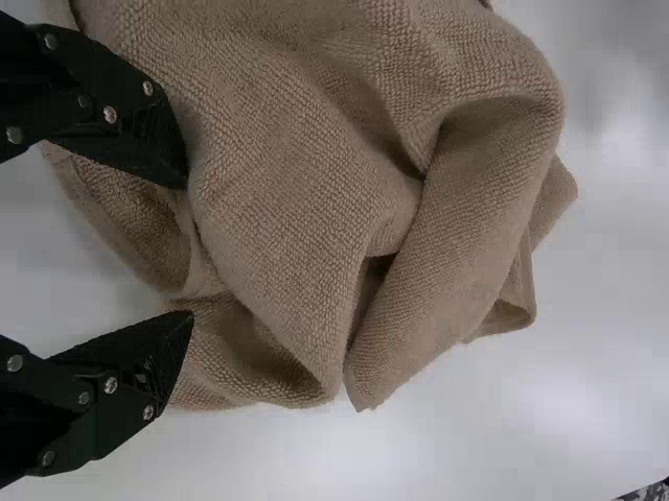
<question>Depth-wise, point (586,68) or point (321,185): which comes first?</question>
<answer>Point (321,185).</answer>
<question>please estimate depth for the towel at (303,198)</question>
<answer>0.168 metres.</answer>
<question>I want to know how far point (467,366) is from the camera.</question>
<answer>0.326 metres.</answer>
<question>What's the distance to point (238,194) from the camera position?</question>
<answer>0.166 metres.</answer>
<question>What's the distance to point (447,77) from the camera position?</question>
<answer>0.161 metres.</answer>
